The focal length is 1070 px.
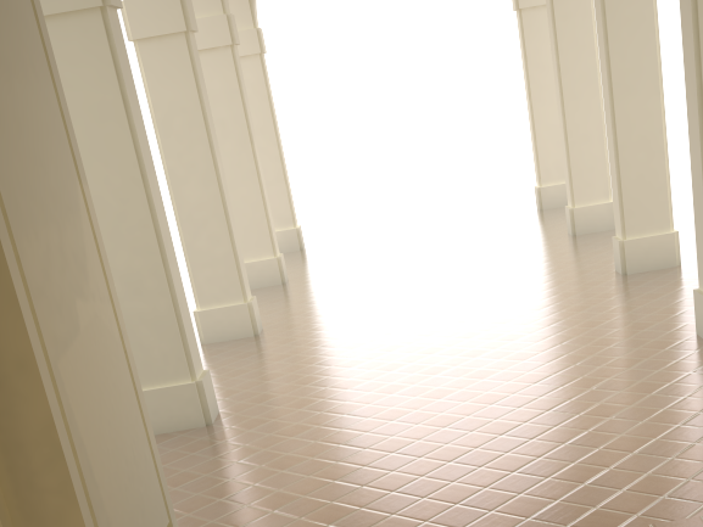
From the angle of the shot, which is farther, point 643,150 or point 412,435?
point 643,150

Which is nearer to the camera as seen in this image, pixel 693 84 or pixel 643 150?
pixel 693 84

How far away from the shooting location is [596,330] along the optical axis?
1080 centimetres

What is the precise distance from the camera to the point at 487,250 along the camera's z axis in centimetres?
1722

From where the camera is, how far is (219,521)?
730cm

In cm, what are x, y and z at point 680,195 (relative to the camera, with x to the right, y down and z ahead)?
(596, -124, 1964)

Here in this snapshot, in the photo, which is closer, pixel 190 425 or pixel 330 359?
pixel 190 425

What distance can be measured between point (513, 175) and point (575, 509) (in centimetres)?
2293

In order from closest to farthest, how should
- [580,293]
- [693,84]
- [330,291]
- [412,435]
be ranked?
[412,435]
[693,84]
[580,293]
[330,291]

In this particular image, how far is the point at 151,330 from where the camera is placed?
974 centimetres

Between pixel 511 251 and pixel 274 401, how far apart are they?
24.0 ft

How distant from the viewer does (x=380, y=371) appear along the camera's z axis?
421 inches

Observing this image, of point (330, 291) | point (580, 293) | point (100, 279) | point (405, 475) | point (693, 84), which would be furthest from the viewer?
point (330, 291)

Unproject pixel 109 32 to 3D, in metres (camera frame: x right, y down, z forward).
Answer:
(-1.95, -1.82, 9.41)

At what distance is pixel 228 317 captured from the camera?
1358 centimetres

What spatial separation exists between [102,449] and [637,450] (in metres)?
3.85

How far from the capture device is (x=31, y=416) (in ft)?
14.6

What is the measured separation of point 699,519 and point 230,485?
363cm

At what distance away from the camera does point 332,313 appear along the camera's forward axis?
46.7ft

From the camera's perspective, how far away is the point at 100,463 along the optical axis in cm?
491

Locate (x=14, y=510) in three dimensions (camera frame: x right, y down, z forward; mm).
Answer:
(-1436, 1042, 4528)

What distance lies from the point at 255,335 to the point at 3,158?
9.15m

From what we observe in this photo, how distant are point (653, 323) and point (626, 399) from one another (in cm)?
251
